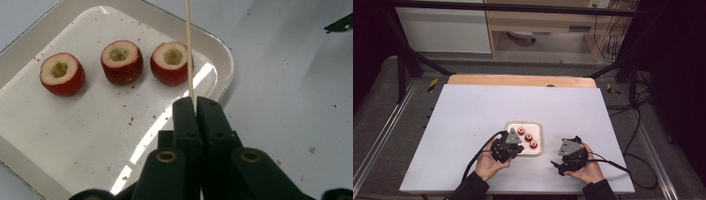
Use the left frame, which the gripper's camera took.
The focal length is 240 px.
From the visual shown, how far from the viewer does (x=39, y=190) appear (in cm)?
13.5

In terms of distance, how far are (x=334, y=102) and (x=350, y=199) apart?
143mm

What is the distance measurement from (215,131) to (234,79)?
11.5cm

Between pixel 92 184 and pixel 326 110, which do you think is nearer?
pixel 92 184

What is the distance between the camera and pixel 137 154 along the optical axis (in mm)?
157

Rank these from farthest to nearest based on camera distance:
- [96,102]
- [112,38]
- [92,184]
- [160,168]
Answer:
[112,38], [96,102], [92,184], [160,168]

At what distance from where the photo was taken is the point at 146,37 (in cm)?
19.7

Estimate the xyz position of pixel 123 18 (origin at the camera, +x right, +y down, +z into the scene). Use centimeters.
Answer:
(-4.5, -6.9, 20.6)

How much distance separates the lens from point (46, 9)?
21.4cm

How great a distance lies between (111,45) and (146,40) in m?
0.035

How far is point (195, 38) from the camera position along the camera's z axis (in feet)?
0.614

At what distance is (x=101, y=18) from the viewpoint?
20.6 cm

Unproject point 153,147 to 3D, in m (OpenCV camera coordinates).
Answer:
(-0.016, 0.031, 0.159)

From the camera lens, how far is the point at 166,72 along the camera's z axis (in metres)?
0.162

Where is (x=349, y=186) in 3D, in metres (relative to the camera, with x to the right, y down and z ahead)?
(0.108, 0.054, 0.154)

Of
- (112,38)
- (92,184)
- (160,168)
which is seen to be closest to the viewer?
(160,168)

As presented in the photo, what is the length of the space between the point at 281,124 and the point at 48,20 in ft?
0.634

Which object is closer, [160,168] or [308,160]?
[160,168]

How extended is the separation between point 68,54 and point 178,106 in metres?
0.111

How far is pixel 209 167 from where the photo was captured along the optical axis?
75mm

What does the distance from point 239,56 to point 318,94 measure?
6.4cm

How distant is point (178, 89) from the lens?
0.178 metres

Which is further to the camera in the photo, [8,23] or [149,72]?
[8,23]
